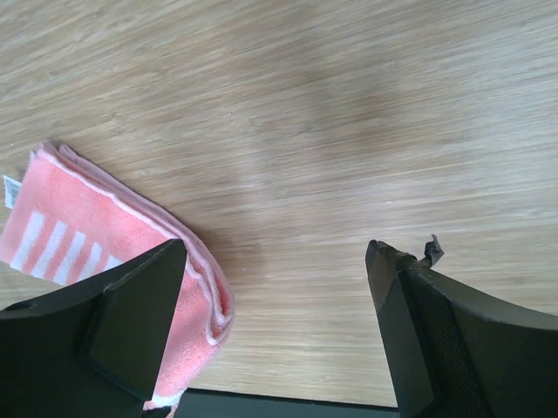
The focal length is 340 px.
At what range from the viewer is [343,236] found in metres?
0.233

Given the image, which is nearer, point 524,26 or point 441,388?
point 441,388

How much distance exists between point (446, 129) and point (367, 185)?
0.178 ft

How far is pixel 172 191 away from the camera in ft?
0.853

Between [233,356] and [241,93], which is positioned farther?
[233,356]

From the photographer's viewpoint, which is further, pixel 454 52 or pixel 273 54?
pixel 273 54

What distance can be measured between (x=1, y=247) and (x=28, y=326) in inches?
13.12

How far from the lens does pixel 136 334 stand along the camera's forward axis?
0.343 ft

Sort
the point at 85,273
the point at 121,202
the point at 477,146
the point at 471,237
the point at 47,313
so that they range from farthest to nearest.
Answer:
the point at 85,273, the point at 121,202, the point at 471,237, the point at 477,146, the point at 47,313

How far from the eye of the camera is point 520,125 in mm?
175

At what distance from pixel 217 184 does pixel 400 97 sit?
0.436 feet

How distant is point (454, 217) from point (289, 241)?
0.357ft

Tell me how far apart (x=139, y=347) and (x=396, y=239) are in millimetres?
168

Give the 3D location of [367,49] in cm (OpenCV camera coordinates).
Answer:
(4.7, -8.5, 18.1)

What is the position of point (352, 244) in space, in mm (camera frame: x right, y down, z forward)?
(49, 24, 233)

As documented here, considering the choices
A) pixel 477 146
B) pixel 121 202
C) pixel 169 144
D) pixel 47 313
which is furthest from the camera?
pixel 121 202

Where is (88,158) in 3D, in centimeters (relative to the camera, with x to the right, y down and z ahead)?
(-15.4, -4.0, 27.2)

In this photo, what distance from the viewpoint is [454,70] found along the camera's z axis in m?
0.174

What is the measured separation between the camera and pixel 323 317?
26.8cm

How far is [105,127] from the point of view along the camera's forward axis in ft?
0.832

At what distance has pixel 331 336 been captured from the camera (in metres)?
0.275

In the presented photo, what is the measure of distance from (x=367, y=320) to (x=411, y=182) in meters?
0.115

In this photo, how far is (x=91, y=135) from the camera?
26.0 centimetres
